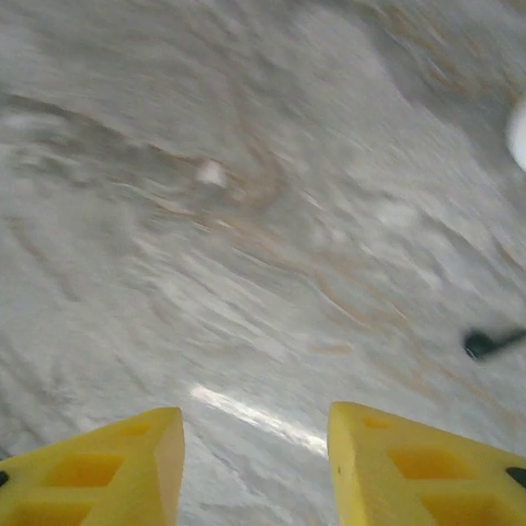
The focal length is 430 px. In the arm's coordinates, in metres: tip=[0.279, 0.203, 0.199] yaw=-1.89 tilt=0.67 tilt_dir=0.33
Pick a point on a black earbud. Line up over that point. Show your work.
Black earbud: at (480, 345)
Where the gripper would land: (387, 340)
Offset right in the image: about 0.050 m
Offset up in the image: about -0.001 m
Image right, in the arm's axes = (cos(yaw), sin(yaw)) = (cos(-1.89), sin(-1.89)) = (-0.314, -0.949)
Image up, in the arm's axes = (-sin(yaw), cos(yaw)) = (0.949, -0.314)
Move = offset right * image right + offset up * image up = 0.050 * (-0.314, -0.949) + (-0.001) * (0.949, -0.314) = (-0.017, -0.047) m
Target = tip + move = (0.279, 0.203) + (-0.017, -0.047) = (0.262, 0.156) m
Distance to move = sqrt((-0.017)^2 + (-0.047)^2) = 0.050 m
Already lined up (within 0.02 m)? 0.050 >= 0.02, so no
